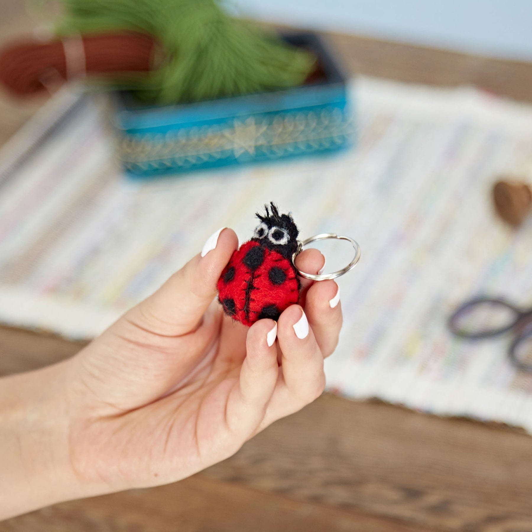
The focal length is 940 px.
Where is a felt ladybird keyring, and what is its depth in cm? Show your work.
Position in the image: (262, 271)
Endpoints: (242, 322), (284, 215)
Apparent size = √((284 - 242)² + (322 - 215)²) = 115 px
Real size ≈ 4.4 cm
Depth = focal length × real size / apparent size = 940 × 4.4 / 115 = 36.0 cm
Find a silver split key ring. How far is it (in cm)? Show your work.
Position in the image: (333, 273)
Endpoints: (292, 262), (359, 252)
Apparent size = √((359 - 292)² + (262 - 252)²) = 68 px
Real size ≈ 2.7 cm
Depth = focal length × real size / apparent size = 940 × 2.7 / 68 = 37.3 cm
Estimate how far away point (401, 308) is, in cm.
49.3
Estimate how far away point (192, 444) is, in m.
0.379
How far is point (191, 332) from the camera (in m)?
0.410
